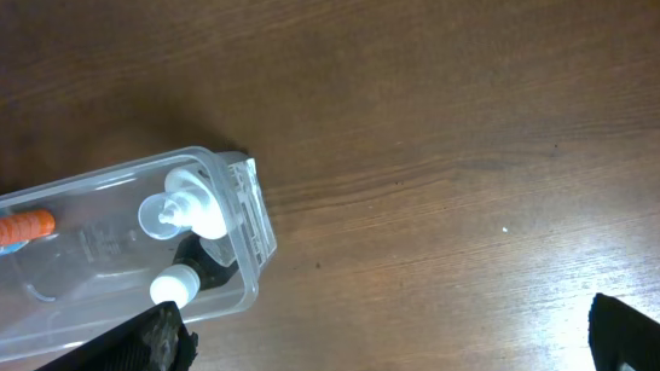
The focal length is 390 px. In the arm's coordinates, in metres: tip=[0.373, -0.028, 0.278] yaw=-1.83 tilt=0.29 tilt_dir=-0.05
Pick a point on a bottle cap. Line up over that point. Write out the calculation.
Bottle cap: at (174, 288)
Spot straight below the gripper: (391, 173)
Offset right in the picture ~ -0.157 m
Offset up in the picture ~ -0.073 m
Picture right, in the arm's axes = (cos(yaw), sin(yaw)) = (cos(-1.83), sin(-1.83)) = (-0.256, -0.967)
Picture up, in the arm's axes = (-sin(yaw), cos(yaw)) = (0.967, -0.256)
Move = offset right * picture right + offset up * picture up = -0.157 * (-0.256, -0.967) + (-0.073) * (0.967, -0.256) = (-0.030, 0.171) m
Target = tip + move = (0.373, -0.028) + (-0.030, 0.171) = (0.343, 0.143) m
Length of the move = sqrt((-0.030)**2 + 0.171**2) = 0.174 m
Lined up to begin with (within 0.02 m)? 0.174 >= 0.02, so no
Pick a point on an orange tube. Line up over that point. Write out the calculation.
Orange tube: at (13, 229)
Spot straight below the gripper: (391, 173)
Offset right in the picture ~ -0.356 m
Offset up in the picture ~ -0.052 m
Picture right, in the arm's axes = (cos(yaw), sin(yaw)) = (cos(-1.83), sin(-1.83)) = (-0.256, -0.967)
Picture up, in the arm's axes = (-sin(yaw), cos(yaw)) = (0.967, -0.256)
Move = offset right * picture right + offset up * picture up = -0.356 * (-0.256, -0.967) + (-0.052) * (0.967, -0.256) = (0.041, 0.358) m
Target = tip + move = (0.373, -0.028) + (0.041, 0.358) = (0.414, 0.330) m
Length of the move = sqrt(0.041**2 + 0.358**2) = 0.360 m
Lined up to begin with (within 0.02 m)? 0.360 >= 0.02, so no
